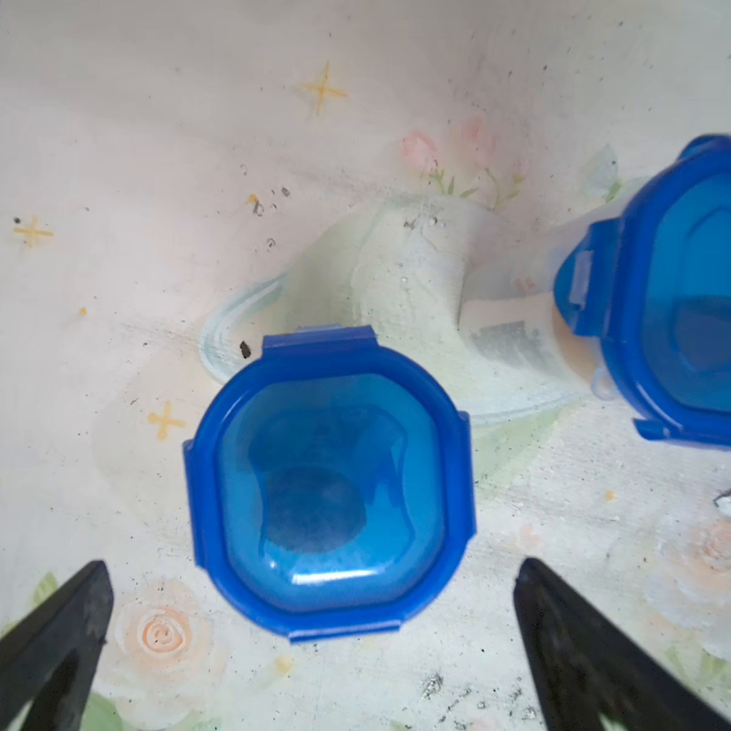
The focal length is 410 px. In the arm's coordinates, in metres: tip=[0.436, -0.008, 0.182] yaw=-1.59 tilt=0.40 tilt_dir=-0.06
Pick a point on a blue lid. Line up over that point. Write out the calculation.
Blue lid: at (328, 460)
Spot straight below the gripper: (317, 530)
Gap right in the image: about 0.003 m
Gap up in the image: about 0.020 m
Image right, in the arm's axes = (cos(yaw), sin(yaw)) = (cos(-1.59), sin(-1.59)) = (-0.019, -1.000)
Image up, in the arm's axes = (-sin(yaw), cos(yaw)) = (1.000, -0.019)
Move = gap right * image right + gap up * image up = 0.003 * (-0.019, -1.000) + 0.020 * (1.000, -0.019) = (0.020, -0.003) m
Goal = tip + move = (0.436, -0.008) + (0.020, -0.003) = (0.456, -0.011) m
Length of the move = sqrt(0.020^2 + (-0.003)^2) = 0.02022 m
Lined up to begin with (within 0.02 m)? 0.02022 >= 0.02, so no
